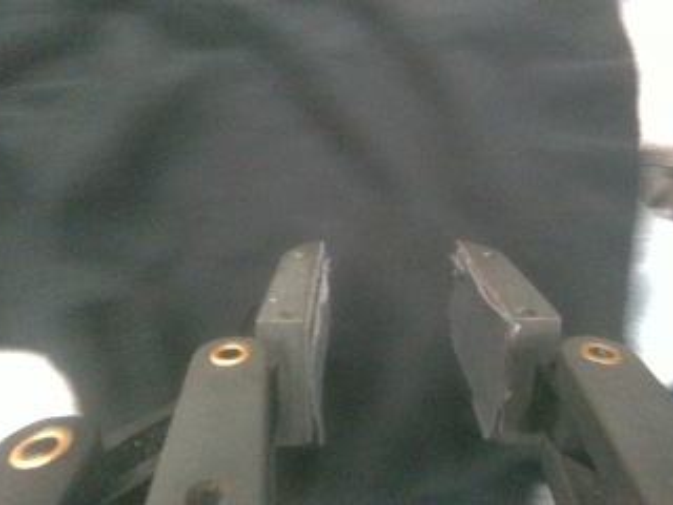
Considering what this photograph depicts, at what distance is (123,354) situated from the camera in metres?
0.133

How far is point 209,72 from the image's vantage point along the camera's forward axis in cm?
16.9

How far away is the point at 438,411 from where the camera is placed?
5.17 inches

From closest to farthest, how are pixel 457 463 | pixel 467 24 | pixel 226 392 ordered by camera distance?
pixel 226 392
pixel 457 463
pixel 467 24

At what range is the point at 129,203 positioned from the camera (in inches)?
5.91

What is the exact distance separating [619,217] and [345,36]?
12.5cm

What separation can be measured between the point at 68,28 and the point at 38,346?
0.119m

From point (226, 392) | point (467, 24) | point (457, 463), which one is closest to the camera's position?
point (226, 392)

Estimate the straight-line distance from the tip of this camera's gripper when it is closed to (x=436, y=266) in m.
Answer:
0.044

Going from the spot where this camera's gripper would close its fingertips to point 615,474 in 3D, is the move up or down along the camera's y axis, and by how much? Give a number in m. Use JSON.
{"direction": "down", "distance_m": 0.018}

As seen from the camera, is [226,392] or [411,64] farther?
[411,64]

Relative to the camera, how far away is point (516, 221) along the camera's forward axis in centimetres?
16.2

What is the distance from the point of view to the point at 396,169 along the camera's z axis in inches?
6.39

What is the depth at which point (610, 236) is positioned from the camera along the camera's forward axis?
168 millimetres

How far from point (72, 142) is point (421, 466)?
0.494 ft

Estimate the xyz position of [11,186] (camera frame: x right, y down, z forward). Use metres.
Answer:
(-0.104, -0.021, 0.147)

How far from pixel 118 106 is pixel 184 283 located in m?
0.068

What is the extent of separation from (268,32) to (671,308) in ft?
0.784

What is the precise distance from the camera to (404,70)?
0.562 feet

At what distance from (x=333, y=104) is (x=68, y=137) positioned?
91mm

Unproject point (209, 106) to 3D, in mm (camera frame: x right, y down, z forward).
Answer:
(-46, -53, 166)

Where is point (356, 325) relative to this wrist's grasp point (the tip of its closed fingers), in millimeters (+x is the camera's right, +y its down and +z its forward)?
(-6, 15, 25)

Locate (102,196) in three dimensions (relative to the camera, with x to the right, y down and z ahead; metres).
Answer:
(-0.076, -0.018, 0.148)

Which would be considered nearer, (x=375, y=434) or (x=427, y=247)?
(x=375, y=434)

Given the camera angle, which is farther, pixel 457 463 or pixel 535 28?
pixel 535 28

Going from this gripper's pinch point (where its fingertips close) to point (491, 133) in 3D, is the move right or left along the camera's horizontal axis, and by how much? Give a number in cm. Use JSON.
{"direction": "right", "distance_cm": 4.6}

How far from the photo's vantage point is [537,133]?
172 mm
